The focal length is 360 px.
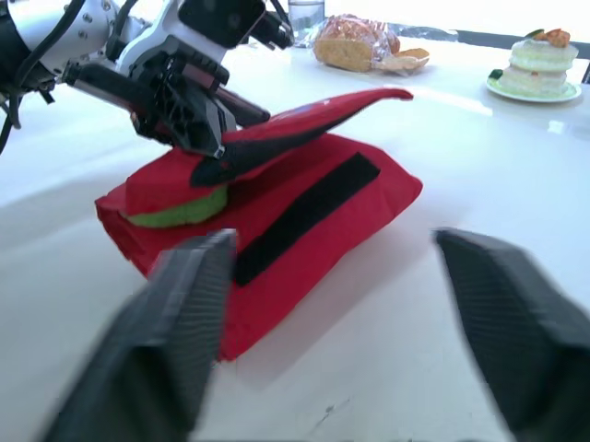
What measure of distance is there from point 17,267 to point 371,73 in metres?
0.546

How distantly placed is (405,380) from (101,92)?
0.229 metres

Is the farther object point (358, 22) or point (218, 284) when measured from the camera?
point (358, 22)

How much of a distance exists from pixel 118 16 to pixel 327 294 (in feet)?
0.854

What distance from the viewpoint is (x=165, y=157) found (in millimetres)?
202

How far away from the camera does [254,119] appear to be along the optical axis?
0.869 ft

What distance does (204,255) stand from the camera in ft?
0.256

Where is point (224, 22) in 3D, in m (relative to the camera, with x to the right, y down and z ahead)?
(-0.049, -0.132, 0.236)

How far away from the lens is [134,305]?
0.065 metres

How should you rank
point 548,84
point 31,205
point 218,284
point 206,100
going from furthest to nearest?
point 548,84 > point 31,205 > point 206,100 > point 218,284

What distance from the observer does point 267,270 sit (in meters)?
0.208

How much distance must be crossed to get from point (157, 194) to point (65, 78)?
0.087m

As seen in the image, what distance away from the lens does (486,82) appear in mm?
539

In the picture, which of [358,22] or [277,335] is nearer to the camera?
[277,335]

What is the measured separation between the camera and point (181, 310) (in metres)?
0.065

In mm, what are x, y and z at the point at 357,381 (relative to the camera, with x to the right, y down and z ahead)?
(30, 81, 181)

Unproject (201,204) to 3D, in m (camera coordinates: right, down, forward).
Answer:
(-0.056, -0.010, 0.209)

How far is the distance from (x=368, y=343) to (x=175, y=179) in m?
0.138

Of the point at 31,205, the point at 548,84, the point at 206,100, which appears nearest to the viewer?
the point at 206,100

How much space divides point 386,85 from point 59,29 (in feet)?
1.412

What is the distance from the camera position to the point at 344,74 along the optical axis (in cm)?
60.1

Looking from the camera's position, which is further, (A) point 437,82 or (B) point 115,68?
(A) point 437,82

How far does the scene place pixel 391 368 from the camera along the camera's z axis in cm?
18.4
